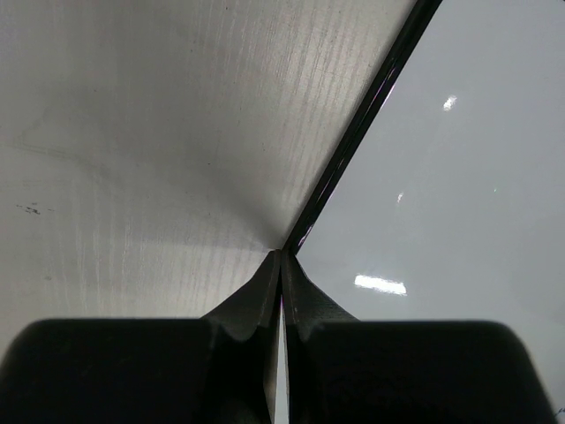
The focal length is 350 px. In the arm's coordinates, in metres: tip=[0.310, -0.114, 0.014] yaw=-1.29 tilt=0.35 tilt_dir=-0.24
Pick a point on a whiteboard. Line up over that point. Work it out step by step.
Whiteboard: pixel (440, 225)
Going straight down, the gripper lands at: (278, 250)
Error right in the image: about 0.076 m
Error up in the image: about 0.005 m
Image right, in the arm's axes = (cos(yaw), sin(yaw)) = (cos(-1.29), sin(-1.29)) = (0.277, -0.961)
Image up, in the arm's axes = (-sin(yaw), cos(yaw)) = (0.961, 0.277)
Move = error right * image right + error up * image up = 0.076 * (0.277, -0.961) + 0.005 * (0.961, 0.277) = (0.026, -0.072) m
Target = tip + move = (0.310, -0.114) + (0.026, -0.072) = (0.336, -0.186) m
Distance to move = sqrt(0.026^2 + (-0.072)^2) = 0.077 m
Lined up already (within 0.02 m)? 0.077 >= 0.02, so no
